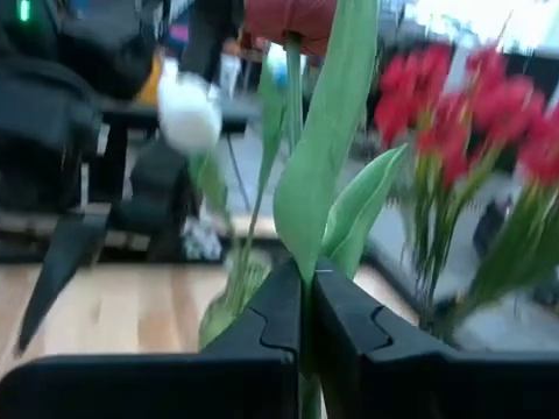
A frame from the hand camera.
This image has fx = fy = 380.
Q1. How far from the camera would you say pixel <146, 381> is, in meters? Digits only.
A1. 0.034

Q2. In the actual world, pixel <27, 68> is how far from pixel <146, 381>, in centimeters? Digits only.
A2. 26.3

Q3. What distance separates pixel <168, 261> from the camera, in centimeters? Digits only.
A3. 56.4

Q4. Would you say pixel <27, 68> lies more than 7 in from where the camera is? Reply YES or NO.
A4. YES

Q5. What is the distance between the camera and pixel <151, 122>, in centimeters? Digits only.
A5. 76.0

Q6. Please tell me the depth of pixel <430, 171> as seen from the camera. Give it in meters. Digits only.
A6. 0.282

